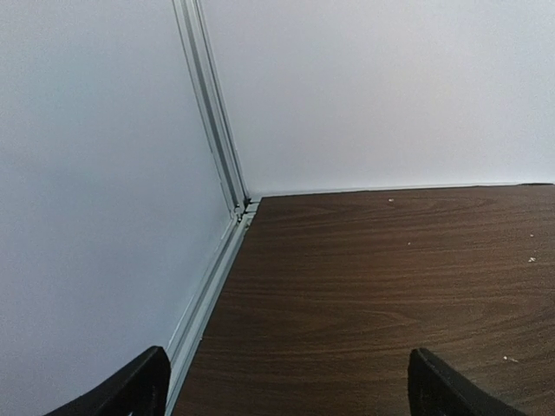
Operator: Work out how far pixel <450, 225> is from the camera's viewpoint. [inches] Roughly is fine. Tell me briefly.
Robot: The distance from the camera to pixel <450, 225> is 13 in.
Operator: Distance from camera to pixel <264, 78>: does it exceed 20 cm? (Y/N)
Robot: Y
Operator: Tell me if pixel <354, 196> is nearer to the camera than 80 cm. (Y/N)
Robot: Y
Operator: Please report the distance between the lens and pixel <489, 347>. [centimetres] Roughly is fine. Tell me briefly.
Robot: Pixel <489, 347> has a depth from the camera of 19 cm.
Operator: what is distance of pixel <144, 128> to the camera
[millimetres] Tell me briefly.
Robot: Pixel <144, 128> sits 285 mm from the camera.
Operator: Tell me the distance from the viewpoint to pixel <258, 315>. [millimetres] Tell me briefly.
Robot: In this image, the depth of pixel <258, 315> is roughly 274 mm.
